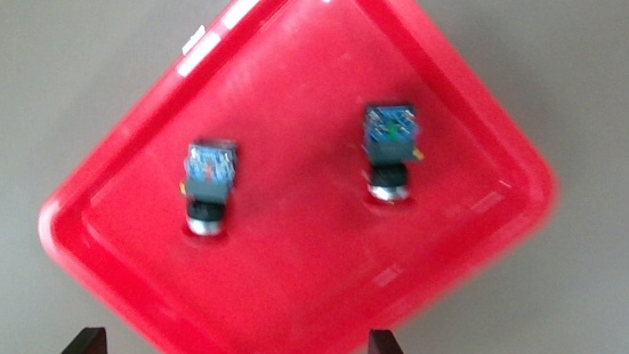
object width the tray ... 329 mm
